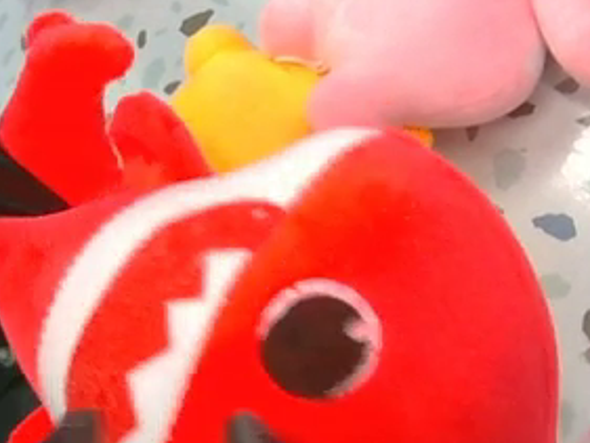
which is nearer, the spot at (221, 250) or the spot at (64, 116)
the spot at (221, 250)
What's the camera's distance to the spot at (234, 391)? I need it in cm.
15.1 cm
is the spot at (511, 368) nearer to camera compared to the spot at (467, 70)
yep
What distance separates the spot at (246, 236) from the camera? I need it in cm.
15.5 cm
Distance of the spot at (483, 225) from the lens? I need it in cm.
17.4 cm
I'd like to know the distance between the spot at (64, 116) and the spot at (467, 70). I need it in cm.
18.7 cm
